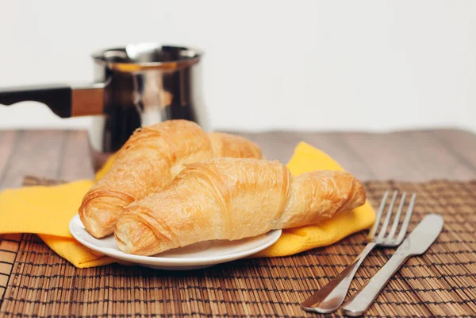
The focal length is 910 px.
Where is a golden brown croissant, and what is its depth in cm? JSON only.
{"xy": [233, 203], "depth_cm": 62.5}
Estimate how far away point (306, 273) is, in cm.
65.3
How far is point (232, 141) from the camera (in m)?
0.733
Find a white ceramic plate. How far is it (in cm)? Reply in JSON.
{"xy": [178, 254], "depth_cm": 62.7}
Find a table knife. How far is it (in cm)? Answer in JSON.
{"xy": [395, 264], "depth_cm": 65.9}
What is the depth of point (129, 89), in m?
0.778
